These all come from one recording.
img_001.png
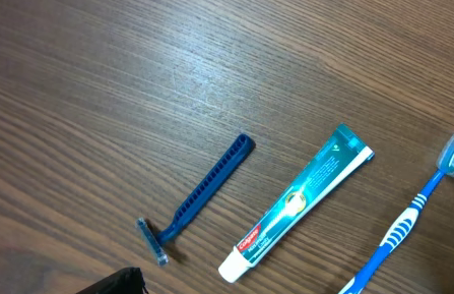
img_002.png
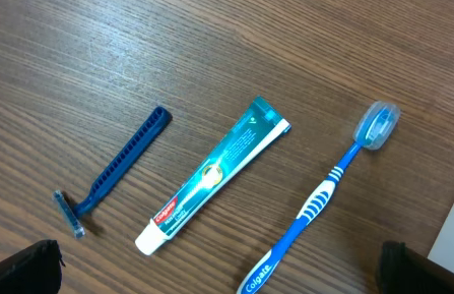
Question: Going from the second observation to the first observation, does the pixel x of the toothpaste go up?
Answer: Yes.

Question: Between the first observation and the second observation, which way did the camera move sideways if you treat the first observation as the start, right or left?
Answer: Right.

